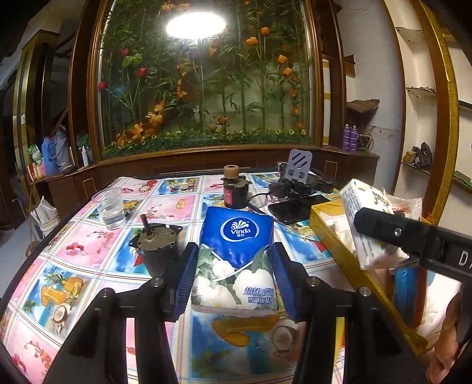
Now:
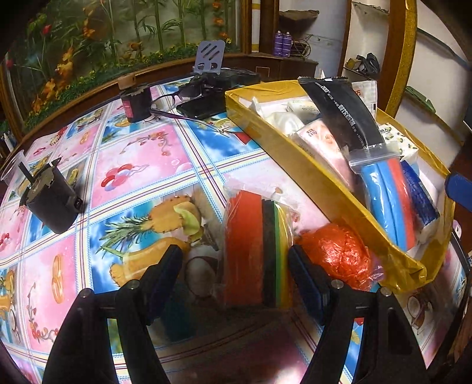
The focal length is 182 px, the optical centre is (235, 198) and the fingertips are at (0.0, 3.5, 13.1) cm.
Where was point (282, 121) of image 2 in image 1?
[350, 238]
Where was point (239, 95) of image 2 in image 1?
[321, 209]
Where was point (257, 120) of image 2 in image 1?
[332, 236]
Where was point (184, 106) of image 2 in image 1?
[274, 207]
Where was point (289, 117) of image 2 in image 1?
[355, 236]
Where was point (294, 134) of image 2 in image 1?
[357, 252]
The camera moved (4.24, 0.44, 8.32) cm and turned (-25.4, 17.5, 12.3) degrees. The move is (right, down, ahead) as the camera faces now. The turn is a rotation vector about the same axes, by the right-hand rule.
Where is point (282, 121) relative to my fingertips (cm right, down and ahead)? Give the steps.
In image 1: (350, 238)
Lens distortion: too large to triangulate
Estimated depth ≈ 18.9 cm
Right of the camera ≈ 5.4 cm
Down from the camera ≈ -8.8 cm
Offset = (right, down, depth) - fingertips = (5.4, -8.8, 18.9) - (0.0, 3.5, 13.1) = (5.4, -12.3, 5.8) cm
Would the fingertips close on that exact spot? no
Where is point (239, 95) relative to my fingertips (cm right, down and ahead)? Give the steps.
In image 1: (321, 209)
Lens distortion: too large to triangulate
Estimated depth ≈ 24.4 cm
Right of the camera ≈ 0.7 cm
Down from the camera ≈ -15.7 cm
Offset = (right, down, depth) - fingertips = (0.7, -15.7, 24.4) - (0.0, 3.5, 13.1) = (0.7, -19.2, 11.3) cm
Would the fingertips close on that exact spot? no
